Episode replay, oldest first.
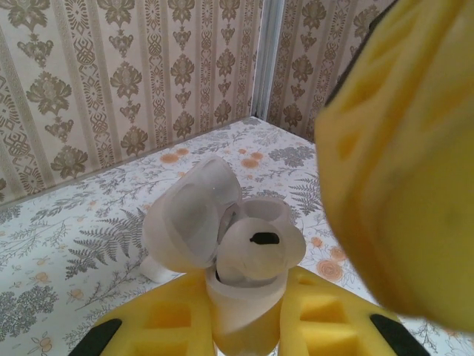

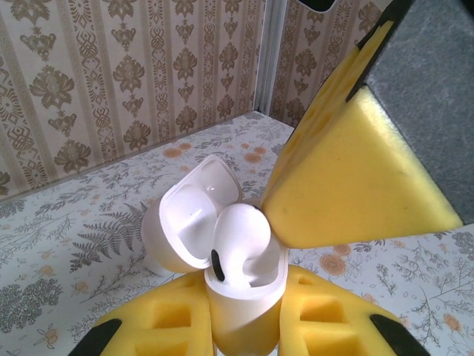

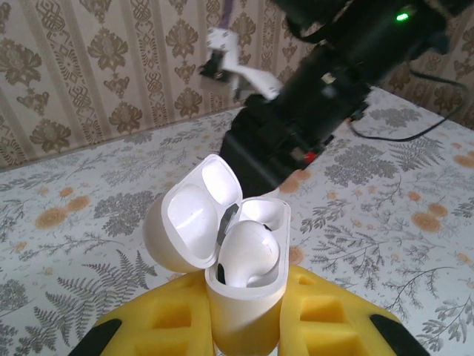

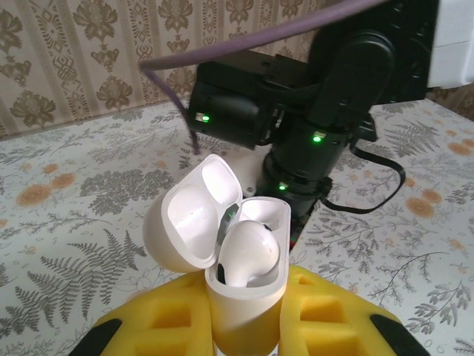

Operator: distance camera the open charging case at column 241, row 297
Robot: Close to 6.5 cm.
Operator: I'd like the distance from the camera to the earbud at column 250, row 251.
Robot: About 6.9 cm from the camera.
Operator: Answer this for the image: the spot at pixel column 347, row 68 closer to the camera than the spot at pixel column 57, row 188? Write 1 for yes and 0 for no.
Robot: 1
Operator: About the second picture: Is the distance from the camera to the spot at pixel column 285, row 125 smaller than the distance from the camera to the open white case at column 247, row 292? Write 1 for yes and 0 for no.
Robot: 0
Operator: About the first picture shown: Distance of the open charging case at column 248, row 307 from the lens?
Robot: Maybe 6.5 cm.
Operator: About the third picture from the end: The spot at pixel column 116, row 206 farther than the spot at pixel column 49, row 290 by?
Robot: Around 13.2 cm, I think.
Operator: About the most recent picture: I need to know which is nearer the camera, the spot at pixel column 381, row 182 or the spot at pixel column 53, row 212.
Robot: The spot at pixel column 53, row 212, I think.
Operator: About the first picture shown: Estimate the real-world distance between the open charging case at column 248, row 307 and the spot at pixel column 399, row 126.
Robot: Best guess: 5.2 cm.
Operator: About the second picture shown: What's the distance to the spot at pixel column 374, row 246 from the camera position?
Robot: The camera is 47.5 cm from the spot at pixel column 374, row 246.
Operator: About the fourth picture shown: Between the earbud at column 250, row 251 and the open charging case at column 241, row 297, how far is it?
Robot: approx 1.0 cm
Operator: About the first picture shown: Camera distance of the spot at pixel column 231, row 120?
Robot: I'd estimate 87.0 cm.
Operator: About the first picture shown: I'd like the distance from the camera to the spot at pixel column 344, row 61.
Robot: I'd estimate 70.6 cm.
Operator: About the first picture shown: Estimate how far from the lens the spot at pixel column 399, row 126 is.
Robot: Its depth is about 3.0 cm.
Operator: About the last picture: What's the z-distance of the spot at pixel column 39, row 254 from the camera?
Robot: The spot at pixel column 39, row 254 sits about 33.6 cm away.
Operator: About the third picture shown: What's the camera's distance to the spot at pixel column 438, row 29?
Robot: It's 18.3 cm away.
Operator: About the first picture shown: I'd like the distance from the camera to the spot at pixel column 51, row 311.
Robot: 34.7 cm, roughly.
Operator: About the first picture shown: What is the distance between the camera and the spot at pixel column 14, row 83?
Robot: 44.6 cm, roughly.
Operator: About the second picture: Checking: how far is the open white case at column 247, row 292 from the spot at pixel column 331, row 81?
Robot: Best guess: 7.1 cm.
